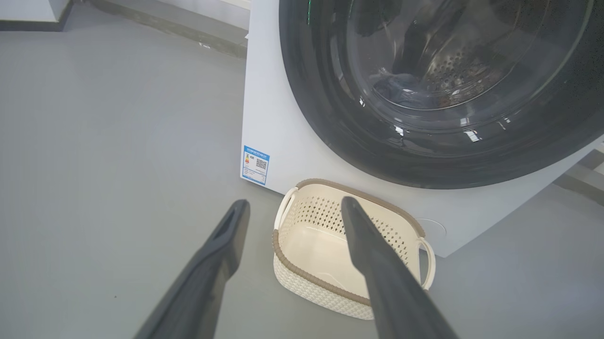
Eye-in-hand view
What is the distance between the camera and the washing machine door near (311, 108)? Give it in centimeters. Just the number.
36.9
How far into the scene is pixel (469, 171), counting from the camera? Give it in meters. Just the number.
0.342
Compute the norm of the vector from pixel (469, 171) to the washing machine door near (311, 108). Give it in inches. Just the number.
10.2
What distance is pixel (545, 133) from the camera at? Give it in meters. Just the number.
0.288
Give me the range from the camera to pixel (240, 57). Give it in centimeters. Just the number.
102.1
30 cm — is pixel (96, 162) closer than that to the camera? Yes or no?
No.
